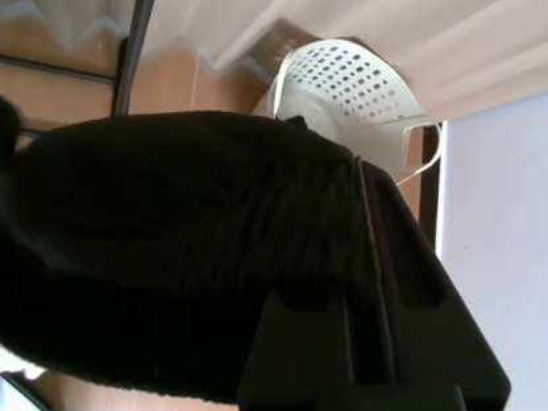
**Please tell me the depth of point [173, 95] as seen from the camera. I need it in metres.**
1.154

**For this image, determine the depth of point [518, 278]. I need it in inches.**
42.4

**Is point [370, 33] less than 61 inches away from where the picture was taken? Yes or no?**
Yes.

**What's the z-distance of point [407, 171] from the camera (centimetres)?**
107.1

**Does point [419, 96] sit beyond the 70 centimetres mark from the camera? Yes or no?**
Yes.

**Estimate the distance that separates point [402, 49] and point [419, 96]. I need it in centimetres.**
27.3

